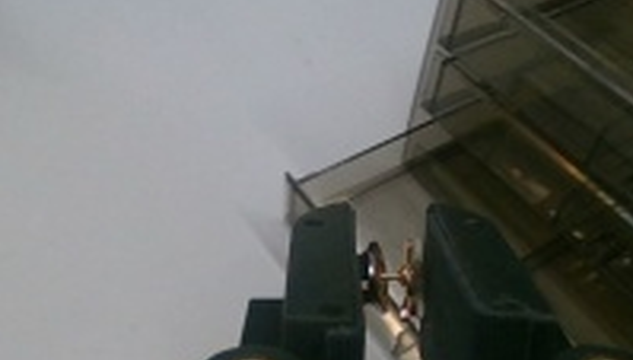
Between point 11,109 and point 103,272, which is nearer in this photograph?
point 103,272

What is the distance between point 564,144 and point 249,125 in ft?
0.509

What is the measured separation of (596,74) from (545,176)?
0.046 m

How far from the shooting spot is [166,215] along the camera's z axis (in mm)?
298

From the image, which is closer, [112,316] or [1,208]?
[112,316]

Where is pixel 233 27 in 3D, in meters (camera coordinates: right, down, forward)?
(-0.047, -0.085, 0.394)

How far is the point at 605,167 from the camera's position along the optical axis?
9.10 inches

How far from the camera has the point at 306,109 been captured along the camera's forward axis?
13.87 inches

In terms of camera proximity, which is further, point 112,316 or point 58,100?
point 58,100

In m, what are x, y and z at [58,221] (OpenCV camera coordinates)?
(-0.108, 0.018, 0.290)

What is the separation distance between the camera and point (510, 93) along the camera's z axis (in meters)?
0.256

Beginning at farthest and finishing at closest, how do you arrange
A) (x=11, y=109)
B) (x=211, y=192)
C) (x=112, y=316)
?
(x=11, y=109) → (x=211, y=192) → (x=112, y=316)

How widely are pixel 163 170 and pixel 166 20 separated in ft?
0.381

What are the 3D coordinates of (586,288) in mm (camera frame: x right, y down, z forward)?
(110, 44, 280)

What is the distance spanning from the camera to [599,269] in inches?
9.68

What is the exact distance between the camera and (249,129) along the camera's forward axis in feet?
1.111

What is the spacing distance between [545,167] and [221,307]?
13.3 centimetres

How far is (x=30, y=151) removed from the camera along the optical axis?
31.5cm

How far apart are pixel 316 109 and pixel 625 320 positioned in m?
0.173

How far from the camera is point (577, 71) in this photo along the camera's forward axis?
22.8 cm

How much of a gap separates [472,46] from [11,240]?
19.9 cm

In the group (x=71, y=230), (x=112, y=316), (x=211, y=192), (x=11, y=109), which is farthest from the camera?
(x=11, y=109)

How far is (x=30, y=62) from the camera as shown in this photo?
358mm
